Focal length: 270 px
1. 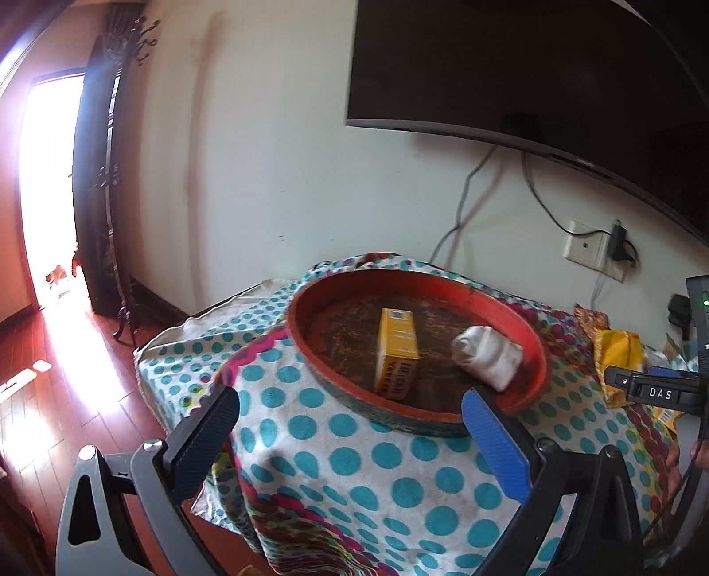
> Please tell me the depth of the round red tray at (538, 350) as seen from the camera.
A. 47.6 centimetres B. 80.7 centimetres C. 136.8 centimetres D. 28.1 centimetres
D.
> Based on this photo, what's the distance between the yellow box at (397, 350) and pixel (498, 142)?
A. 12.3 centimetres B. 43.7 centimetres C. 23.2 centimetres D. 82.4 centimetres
B.
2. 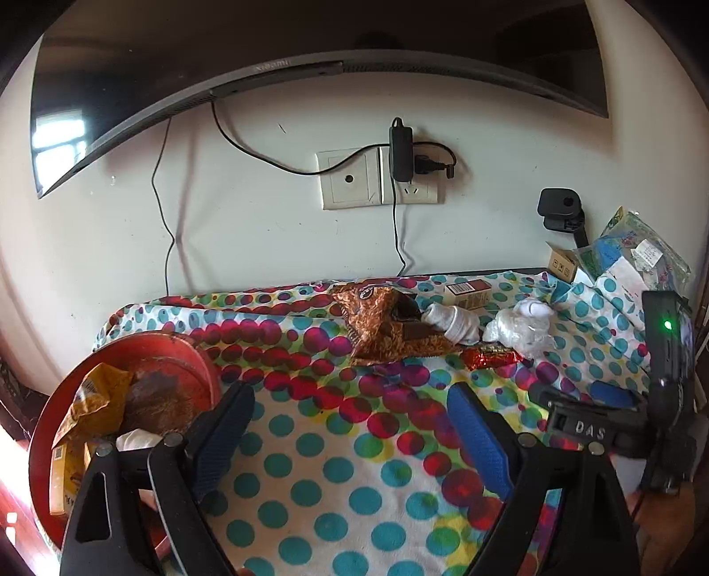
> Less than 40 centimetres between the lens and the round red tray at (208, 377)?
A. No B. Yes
B.
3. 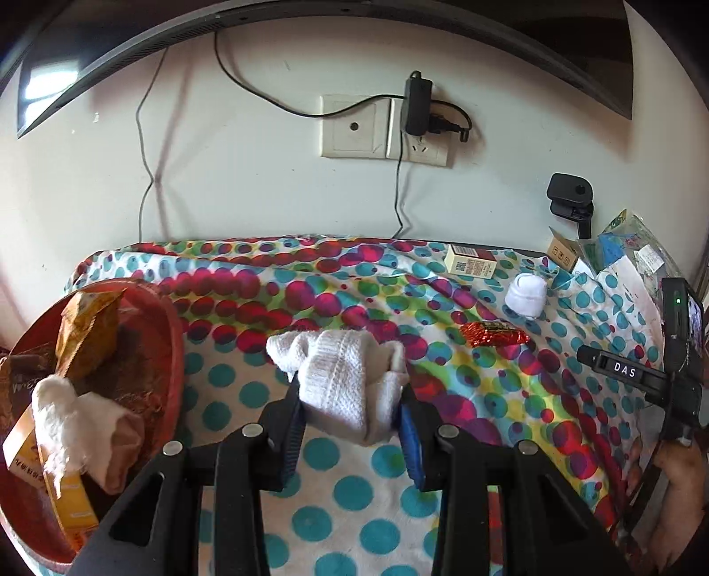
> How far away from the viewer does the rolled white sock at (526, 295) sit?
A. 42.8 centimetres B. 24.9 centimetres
B.
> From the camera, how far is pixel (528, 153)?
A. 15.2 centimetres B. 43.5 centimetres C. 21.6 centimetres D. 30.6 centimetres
D.
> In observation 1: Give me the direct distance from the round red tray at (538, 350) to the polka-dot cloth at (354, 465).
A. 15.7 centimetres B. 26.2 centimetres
B.
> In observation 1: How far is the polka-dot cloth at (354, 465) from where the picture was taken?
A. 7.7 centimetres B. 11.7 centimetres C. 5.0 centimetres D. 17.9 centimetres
D.
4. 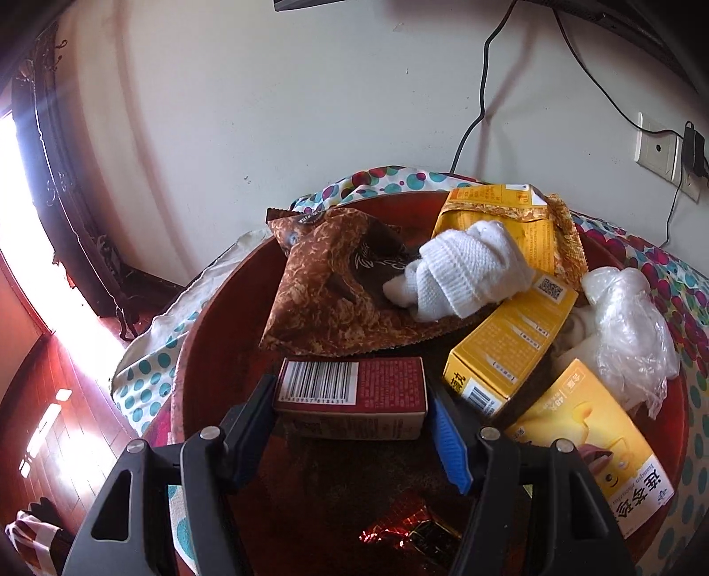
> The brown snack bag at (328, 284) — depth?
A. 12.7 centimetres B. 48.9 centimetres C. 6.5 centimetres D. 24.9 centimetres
A.
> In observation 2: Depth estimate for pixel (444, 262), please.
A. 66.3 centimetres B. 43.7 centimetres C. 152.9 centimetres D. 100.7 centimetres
B.
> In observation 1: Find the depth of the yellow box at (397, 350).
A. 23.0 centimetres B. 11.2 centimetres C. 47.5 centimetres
A.
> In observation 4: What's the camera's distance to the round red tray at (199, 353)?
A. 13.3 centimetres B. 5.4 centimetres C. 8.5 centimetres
A.
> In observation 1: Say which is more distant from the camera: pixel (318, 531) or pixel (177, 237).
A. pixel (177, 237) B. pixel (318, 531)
A.
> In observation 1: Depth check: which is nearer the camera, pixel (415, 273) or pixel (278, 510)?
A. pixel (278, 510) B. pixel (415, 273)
A.
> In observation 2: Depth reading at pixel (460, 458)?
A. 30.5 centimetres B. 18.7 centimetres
B.
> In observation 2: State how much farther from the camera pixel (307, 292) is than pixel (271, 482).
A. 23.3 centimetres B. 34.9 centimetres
A.
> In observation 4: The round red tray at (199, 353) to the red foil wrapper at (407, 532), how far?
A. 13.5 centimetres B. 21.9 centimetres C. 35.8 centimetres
A.
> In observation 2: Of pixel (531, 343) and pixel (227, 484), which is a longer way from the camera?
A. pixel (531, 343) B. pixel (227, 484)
A.
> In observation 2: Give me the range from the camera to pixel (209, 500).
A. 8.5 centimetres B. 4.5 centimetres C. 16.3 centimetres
C.
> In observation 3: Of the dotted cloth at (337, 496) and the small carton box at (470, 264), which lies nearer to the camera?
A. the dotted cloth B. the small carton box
A.
